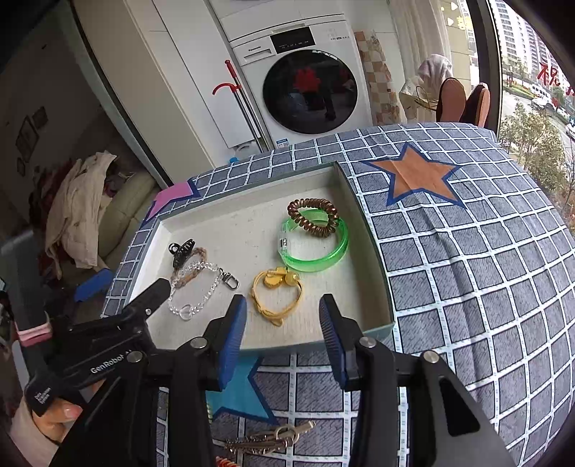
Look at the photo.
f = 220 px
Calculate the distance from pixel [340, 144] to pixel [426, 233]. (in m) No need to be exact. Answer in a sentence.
The distance of pixel [340, 144] from pixel [426, 233] is about 0.23m.

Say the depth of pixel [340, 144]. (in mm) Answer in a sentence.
The depth of pixel [340, 144] is 345mm.

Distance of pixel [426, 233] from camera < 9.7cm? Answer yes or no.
no

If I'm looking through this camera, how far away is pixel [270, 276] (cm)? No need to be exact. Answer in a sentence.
The camera sees pixel [270, 276] at a depth of 21cm.

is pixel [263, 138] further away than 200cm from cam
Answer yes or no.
no

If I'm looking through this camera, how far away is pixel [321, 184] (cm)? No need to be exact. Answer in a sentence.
Relative to the camera, pixel [321, 184] sits at a depth of 28cm.

